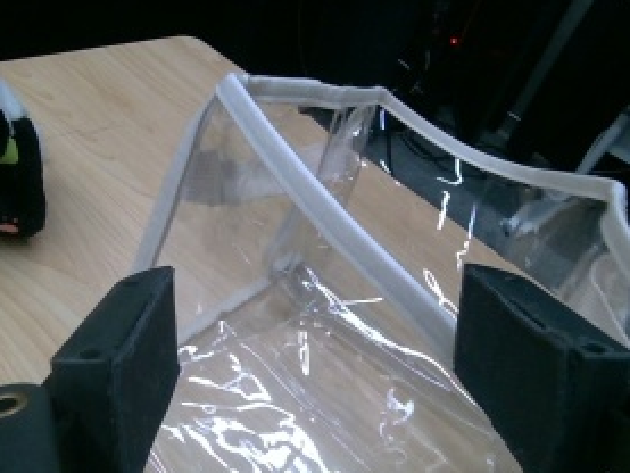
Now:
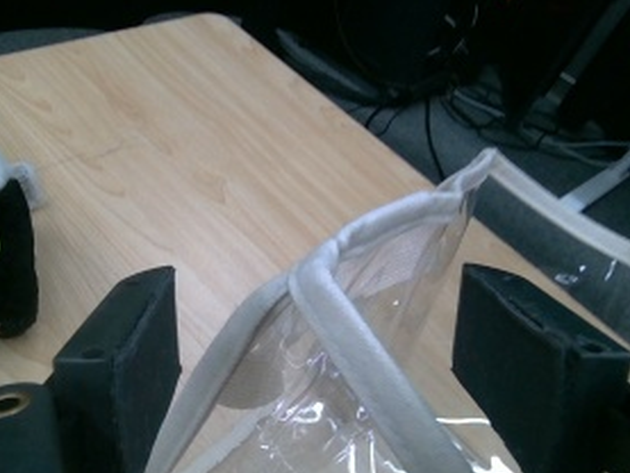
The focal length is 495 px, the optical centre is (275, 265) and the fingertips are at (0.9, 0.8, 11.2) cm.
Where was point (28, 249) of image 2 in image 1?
[38, 173]
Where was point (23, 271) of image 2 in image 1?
[35, 184]
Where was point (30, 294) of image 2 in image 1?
[40, 202]
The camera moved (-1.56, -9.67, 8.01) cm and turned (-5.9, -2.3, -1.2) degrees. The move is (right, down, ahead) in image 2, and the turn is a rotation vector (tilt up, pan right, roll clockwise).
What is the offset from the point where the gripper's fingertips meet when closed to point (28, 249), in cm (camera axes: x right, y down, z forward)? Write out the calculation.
In image 1: (38, 173)
Lens distortion: small
Corrected for the turn = (38, 173) rotated by (5.9, 2.3, 1.2) degrees = (59, 116)
Shift in y = 116 - 249 = -133 px
Pixels from centre = 116 - 265 = -149 px
Depth = (focal length * move down - pixels from centre * move ahead) / shift = (495 * (-9.67) - (-149) * 8.01) / (-133) = (-4786.65 - (-1193.49)) / (-133) = -3593.16 / (-133) = 27.0 cm
Right of the camera = (x - centre x) * depth / focal length = (28 - 275) * 27.0 / 495 = -13.5 cm
Down from the camera = (y - centre y) * depth / focal length = (249 - 265) * 27.0 / 495 = -0.9 cm
From the fingertips = (right, down, depth) - fingertips = (-13.5, -0.9, 27.0) - (0.9, 0.8, 11.2) = (-14.4, -1.7, 15.8) cm
Between the fingers? no
